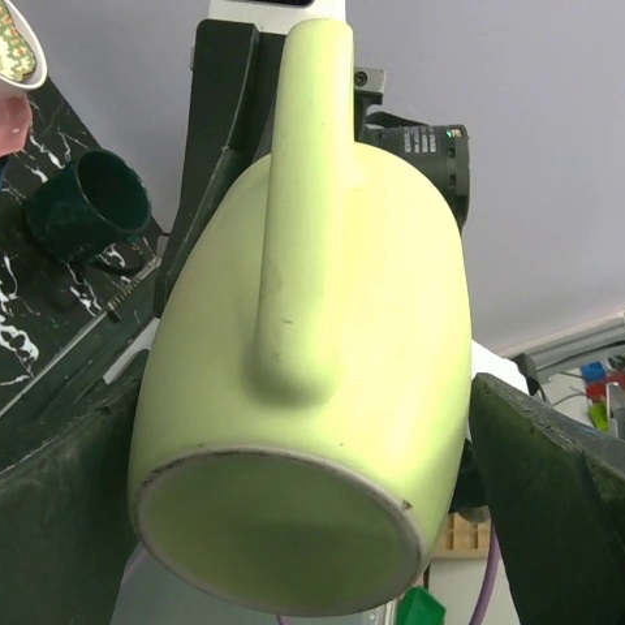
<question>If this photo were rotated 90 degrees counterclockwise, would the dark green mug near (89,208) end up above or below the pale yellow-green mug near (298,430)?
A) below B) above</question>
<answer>A) below</answer>
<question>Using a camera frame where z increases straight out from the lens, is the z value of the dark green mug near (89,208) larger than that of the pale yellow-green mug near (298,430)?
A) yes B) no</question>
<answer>A) yes</answer>
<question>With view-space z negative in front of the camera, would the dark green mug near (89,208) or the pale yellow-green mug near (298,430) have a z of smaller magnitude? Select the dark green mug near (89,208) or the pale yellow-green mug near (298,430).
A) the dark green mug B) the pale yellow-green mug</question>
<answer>B) the pale yellow-green mug</answer>
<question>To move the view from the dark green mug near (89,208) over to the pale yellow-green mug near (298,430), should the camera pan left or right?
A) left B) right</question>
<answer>B) right</answer>
